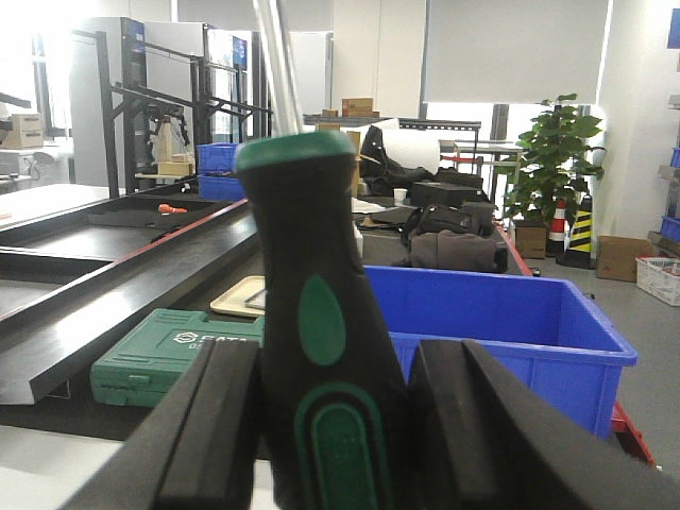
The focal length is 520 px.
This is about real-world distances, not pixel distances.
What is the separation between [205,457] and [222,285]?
4.683 feet

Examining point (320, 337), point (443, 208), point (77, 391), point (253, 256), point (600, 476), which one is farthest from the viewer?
point (443, 208)

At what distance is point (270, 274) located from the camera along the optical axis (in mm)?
103

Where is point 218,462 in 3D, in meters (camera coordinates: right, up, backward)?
(-0.017, -0.032, -0.075)

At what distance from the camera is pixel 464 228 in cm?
195.4

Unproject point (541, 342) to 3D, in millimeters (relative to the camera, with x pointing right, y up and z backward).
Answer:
(407, -210, -1067)

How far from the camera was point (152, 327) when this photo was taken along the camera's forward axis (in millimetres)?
1018

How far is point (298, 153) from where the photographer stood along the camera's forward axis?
0.094 metres

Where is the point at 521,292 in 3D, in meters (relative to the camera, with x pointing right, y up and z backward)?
(0.367, -0.109, -1.069)

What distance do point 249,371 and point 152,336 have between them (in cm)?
95.9

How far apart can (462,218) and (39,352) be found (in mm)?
1463

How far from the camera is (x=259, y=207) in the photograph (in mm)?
100

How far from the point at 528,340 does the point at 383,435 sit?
106.4 centimetres

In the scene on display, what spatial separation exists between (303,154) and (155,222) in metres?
2.542

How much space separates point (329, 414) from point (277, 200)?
0.040 metres

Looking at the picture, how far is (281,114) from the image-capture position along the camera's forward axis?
0.458 ft

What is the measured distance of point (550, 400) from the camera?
772mm

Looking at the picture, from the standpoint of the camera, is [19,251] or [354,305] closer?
[354,305]

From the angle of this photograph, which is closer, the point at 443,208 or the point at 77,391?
the point at 77,391

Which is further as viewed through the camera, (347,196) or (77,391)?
(77,391)

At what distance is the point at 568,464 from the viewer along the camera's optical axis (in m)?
0.070

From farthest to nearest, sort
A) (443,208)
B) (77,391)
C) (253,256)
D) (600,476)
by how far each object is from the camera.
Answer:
(443,208) → (253,256) → (77,391) → (600,476)

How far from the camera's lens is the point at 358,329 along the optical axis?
9.7 cm
